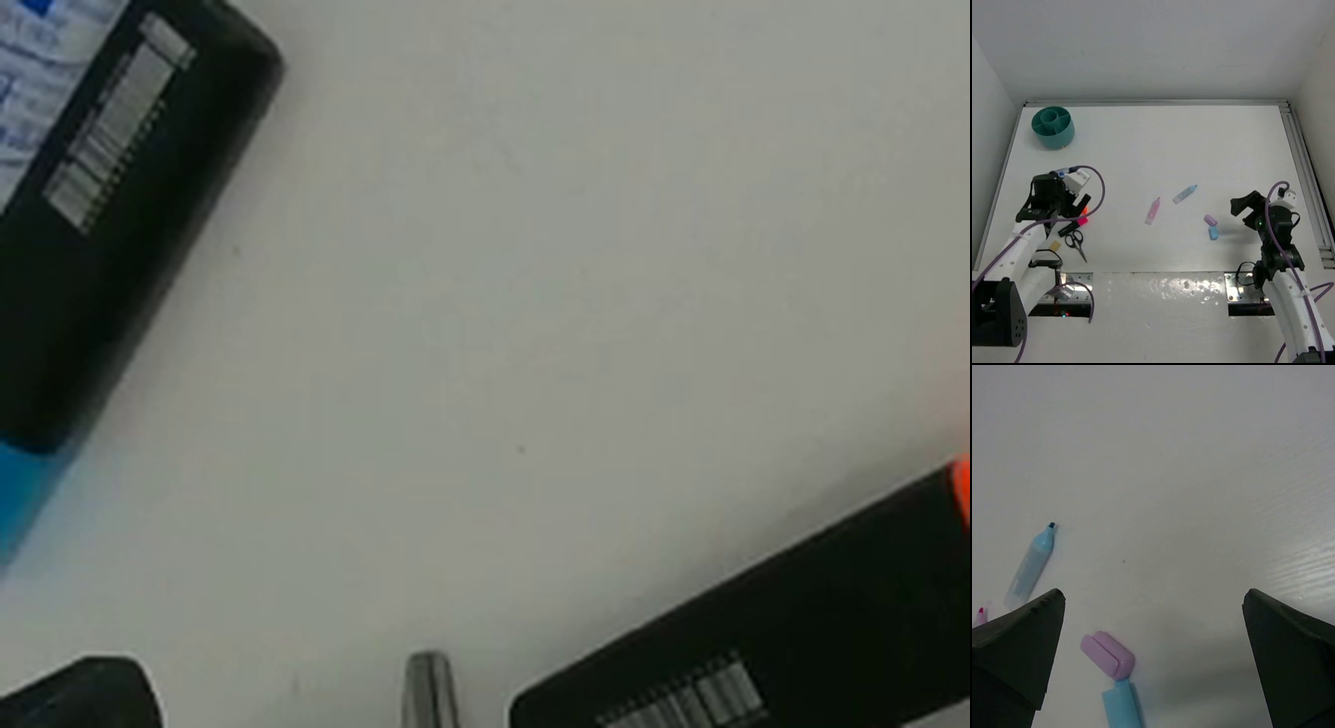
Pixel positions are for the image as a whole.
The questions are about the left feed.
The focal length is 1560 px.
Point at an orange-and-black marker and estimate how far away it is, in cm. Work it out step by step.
Position in the image: (900, 599)
Edges: (849, 519), (939, 710)
Span in pixels = √((939 - 849)² + (710 - 519)²) = 211 px
Actual span ≈ 2.6 cm
Depth = focal length · actual span / span in pixels = 1560 · 2.6 / 211 = 19.2 cm
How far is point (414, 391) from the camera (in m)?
0.22
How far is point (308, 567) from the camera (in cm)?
23.6
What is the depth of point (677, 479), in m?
0.21
